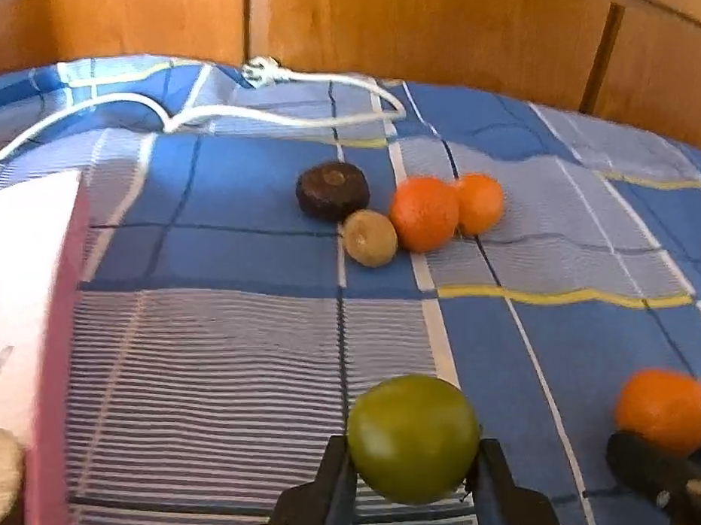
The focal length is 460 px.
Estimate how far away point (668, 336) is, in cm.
22.0
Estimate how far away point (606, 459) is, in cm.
16.0
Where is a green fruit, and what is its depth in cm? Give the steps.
Location: (413, 438)
Edge pixels: (351, 457), (478, 421)
Apparent size = sqrt((478 - 351)**2 + (457 - 421)**2) = 132 px
Actual size ~ 3.1 cm
Distance = focal length * actual size / apparent size = 460 * 3.1 / 132 = 10.8 cm
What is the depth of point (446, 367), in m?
0.185
